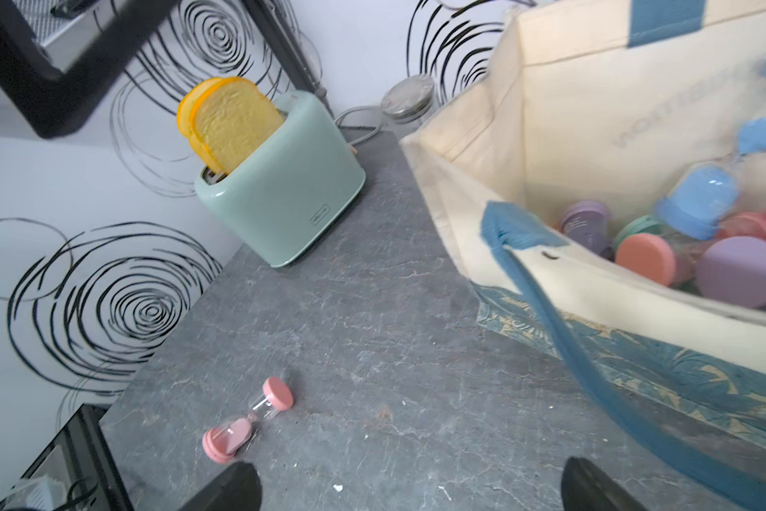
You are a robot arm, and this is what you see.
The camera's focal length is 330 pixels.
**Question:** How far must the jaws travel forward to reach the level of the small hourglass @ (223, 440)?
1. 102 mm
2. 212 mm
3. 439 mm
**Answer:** 2. 212 mm

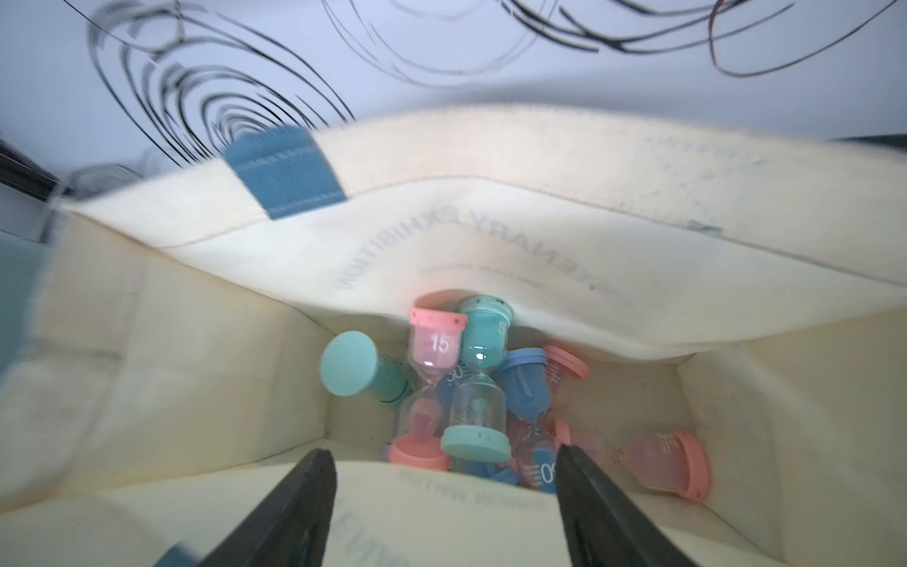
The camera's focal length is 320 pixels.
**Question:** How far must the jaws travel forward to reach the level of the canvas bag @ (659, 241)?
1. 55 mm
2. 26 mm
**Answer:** 1. 55 mm

